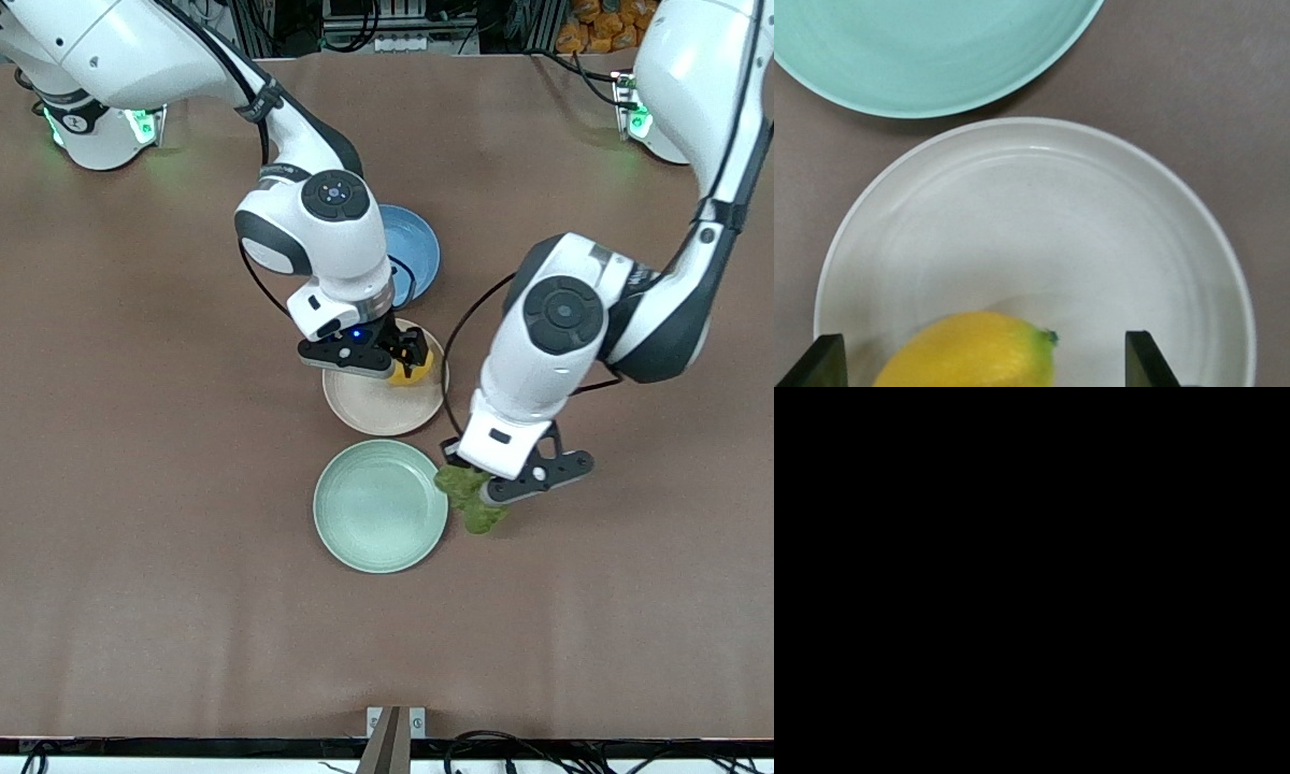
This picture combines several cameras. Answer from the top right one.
What's the remaining forward stroke to the beige plate @ (1040,214)?
Answer:
about 6.7 centimeters
Compared with the jaws, is the beige plate @ (1040,214) on the left or the right?
Answer:
right
